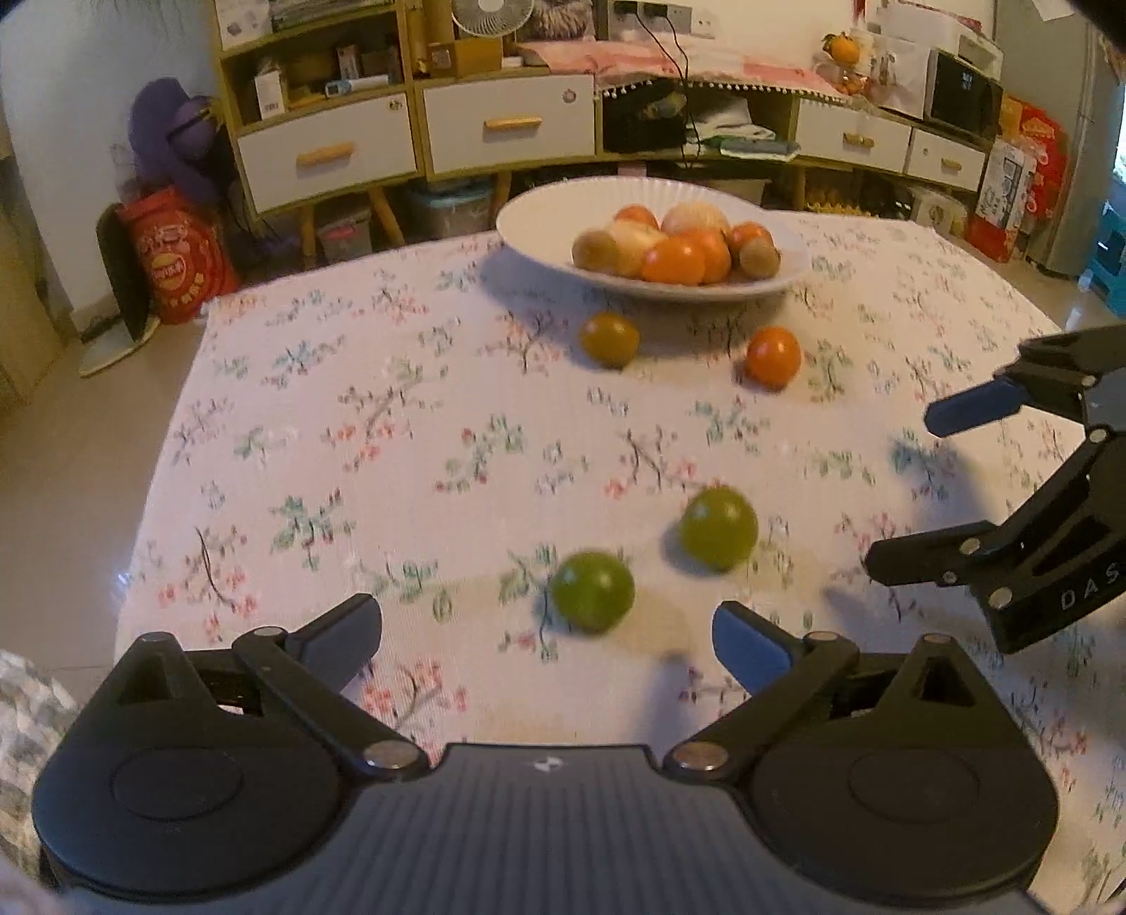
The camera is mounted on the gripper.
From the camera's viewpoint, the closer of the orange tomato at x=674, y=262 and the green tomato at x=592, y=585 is the green tomato.
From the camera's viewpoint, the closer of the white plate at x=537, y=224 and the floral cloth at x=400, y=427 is the floral cloth.
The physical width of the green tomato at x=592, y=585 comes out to 2.7 centimeters.
